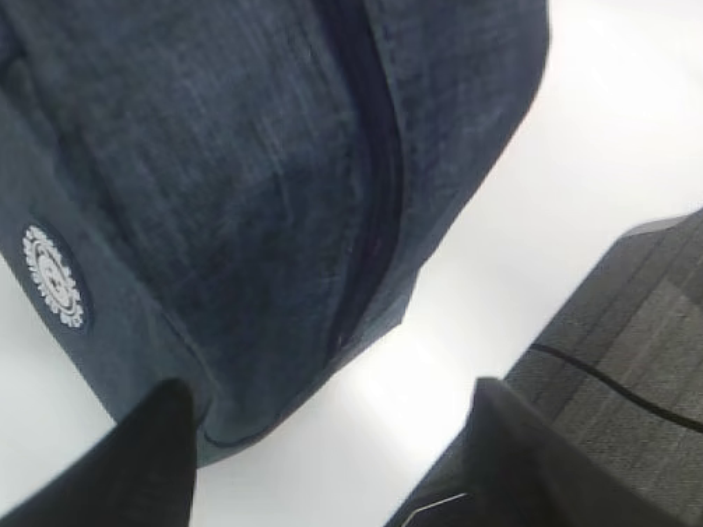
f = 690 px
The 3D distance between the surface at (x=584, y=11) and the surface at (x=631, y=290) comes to 92 cm.
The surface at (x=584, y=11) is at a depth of 41 cm.
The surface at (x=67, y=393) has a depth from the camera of 28 cm.
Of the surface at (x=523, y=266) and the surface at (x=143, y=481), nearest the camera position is the surface at (x=143, y=481).
